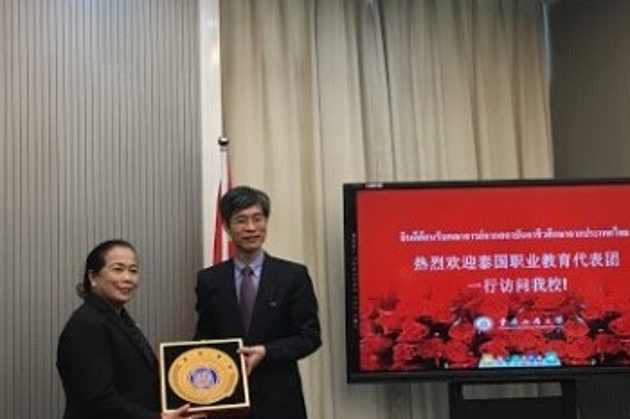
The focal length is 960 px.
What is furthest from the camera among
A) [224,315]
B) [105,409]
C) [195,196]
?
[195,196]

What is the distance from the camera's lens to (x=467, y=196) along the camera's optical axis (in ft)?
13.5

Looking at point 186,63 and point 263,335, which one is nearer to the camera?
point 263,335

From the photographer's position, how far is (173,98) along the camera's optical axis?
13.1ft

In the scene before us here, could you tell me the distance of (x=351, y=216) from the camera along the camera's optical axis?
13.5 ft

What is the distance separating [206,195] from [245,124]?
55 centimetres

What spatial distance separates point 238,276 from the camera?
343 centimetres

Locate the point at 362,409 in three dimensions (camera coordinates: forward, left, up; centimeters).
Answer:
(448, -23, -94)

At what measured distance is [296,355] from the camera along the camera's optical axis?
3286mm

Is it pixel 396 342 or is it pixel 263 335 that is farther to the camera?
pixel 396 342

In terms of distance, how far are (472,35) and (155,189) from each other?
1.96 metres

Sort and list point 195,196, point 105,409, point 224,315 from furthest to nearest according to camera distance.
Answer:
point 195,196 → point 224,315 → point 105,409

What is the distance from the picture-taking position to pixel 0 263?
3.66 metres

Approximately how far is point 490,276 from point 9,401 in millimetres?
1977

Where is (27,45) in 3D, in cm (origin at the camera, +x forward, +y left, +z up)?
(377, 110, 63)

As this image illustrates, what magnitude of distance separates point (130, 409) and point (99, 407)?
88mm

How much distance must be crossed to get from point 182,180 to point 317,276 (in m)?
0.85

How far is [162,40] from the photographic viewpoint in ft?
13.1

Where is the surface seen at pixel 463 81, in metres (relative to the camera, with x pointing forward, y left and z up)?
(4.88, -0.77, 0.66)

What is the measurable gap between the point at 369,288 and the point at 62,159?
1.36 meters

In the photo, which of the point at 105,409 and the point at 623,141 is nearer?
the point at 105,409

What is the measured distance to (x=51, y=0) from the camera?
3829mm

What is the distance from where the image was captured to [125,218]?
3.86 metres
